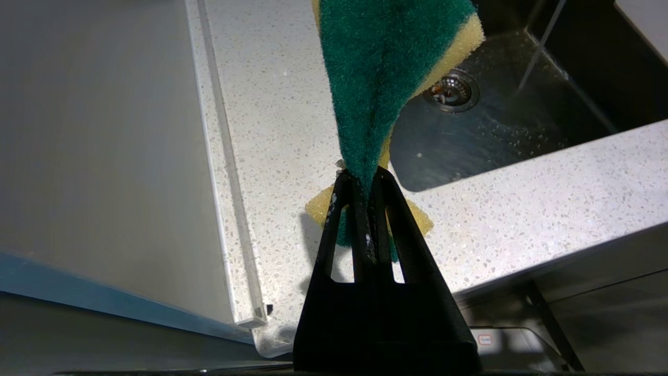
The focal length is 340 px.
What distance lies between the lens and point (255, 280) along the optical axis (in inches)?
11.42

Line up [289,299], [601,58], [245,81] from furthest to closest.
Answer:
[601,58] > [245,81] > [289,299]

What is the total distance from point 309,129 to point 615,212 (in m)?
0.301

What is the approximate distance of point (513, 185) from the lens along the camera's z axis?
1.026ft

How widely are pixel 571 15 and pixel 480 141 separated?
28.9 cm

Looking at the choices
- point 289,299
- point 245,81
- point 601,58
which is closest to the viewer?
point 289,299

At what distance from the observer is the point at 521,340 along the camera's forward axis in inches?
31.27

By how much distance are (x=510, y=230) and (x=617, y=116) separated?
47.0 cm

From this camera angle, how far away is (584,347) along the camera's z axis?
2.564ft

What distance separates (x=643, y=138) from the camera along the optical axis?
0.337 meters

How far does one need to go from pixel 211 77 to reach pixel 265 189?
0.144 meters

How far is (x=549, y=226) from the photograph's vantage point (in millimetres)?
296

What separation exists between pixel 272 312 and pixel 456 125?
1.481 feet

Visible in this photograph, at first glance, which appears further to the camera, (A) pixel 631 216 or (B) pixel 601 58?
(B) pixel 601 58

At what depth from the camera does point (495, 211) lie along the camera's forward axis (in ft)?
0.990

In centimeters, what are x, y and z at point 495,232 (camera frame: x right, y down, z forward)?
(13.9, 3.3, 29.4)

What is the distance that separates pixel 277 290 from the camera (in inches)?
11.49

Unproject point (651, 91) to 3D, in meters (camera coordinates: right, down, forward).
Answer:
(0.487, -0.159, 0.518)

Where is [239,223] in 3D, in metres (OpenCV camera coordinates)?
(-0.086, 0.026, 0.306)

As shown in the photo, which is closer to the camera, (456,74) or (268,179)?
(268,179)

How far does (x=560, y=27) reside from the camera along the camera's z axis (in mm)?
621

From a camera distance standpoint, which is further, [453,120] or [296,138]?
[453,120]

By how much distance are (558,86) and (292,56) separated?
20.31 inches
